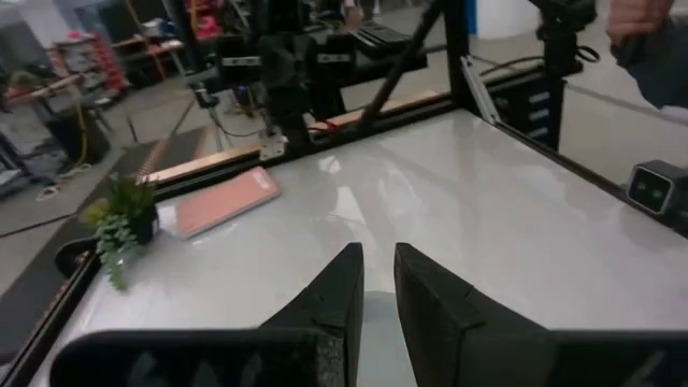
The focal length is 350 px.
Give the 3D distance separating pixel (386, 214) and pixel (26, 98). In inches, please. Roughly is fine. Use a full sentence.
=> The estimated distance from pixel (26, 98) to pixel (386, 214) is 207 inches.
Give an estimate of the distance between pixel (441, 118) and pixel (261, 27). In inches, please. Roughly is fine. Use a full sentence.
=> The estimated distance from pixel (261, 27) to pixel (441, 118) is 18 inches.
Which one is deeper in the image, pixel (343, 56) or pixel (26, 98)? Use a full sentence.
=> For pixel (26, 98) versus pixel (343, 56), the deeper object is pixel (26, 98).
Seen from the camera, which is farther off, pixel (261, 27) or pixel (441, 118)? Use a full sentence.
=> Of pixel (261, 27) and pixel (441, 118), the more remote from the camera is pixel (441, 118).
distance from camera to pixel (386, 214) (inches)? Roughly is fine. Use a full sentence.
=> Looking through the camera, pixel (386, 214) is about 21 inches away.
